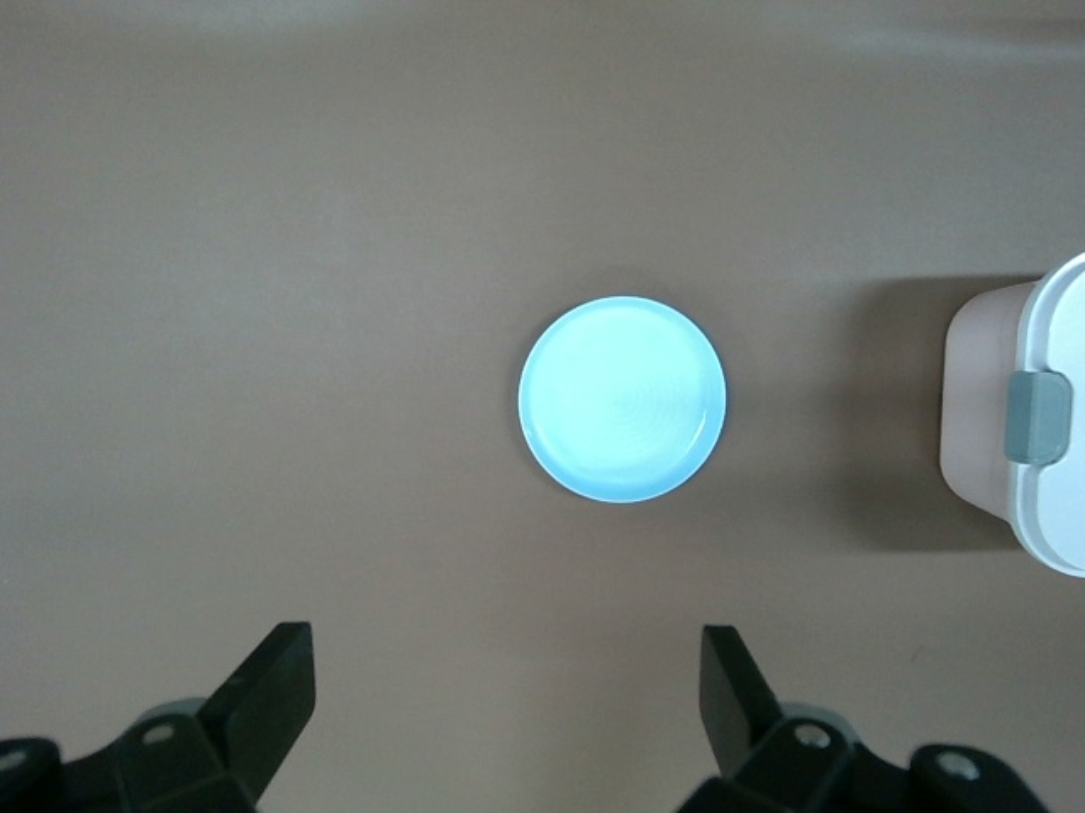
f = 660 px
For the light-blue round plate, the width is 18.8 cm.
